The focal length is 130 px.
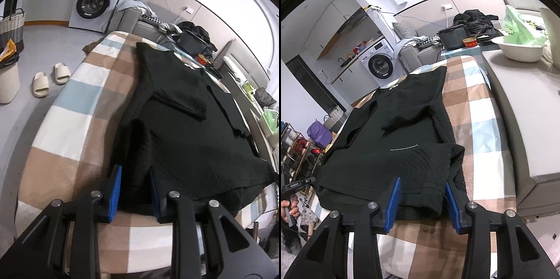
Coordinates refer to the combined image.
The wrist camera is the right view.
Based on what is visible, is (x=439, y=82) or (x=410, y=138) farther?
(x=439, y=82)

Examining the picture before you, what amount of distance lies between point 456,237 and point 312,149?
6.760 ft

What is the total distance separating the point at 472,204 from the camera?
7.5 centimetres

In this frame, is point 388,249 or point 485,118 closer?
point 388,249

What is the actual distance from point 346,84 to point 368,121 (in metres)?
2.89

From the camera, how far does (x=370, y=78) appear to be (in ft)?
7.64

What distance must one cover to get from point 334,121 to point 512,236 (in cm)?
200.4

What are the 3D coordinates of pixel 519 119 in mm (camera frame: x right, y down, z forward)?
(110, -24, 116)

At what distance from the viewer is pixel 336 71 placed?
251.9 cm

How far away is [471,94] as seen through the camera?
269 mm

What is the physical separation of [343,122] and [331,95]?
1743 millimetres

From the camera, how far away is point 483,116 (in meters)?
0.21

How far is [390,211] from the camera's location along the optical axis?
7.6cm

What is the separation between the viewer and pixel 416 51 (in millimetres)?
1583

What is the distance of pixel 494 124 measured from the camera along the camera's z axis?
19.1 centimetres

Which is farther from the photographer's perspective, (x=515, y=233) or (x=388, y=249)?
(x=388, y=249)

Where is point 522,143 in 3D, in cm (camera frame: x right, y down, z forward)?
(10.3, 0.2, 10.4)

